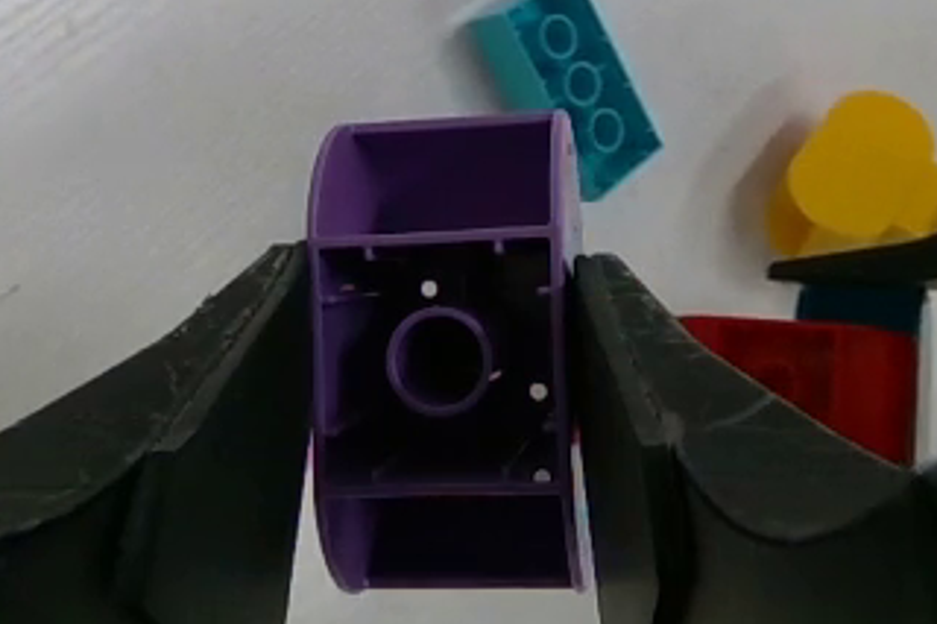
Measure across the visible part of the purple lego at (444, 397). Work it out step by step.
Real size: about 5.9 cm
Endpoints: (440, 120), (447, 583)
Apparent size = sqrt((447 - 440)^2 + (583 - 120)^2) = 463 px
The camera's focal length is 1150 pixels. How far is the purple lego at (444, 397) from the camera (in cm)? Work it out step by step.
Distance from the camera = focal length * real size / apparent size = 1150 * 5.9 / 463 = 14.7 cm
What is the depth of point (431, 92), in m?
0.337
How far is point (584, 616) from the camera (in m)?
0.356
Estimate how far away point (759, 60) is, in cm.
41.2
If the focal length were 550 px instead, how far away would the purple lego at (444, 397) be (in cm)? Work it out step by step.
Distance from the camera = focal length * real size / apparent size = 550 * 5.9 / 463 = 7.0 cm
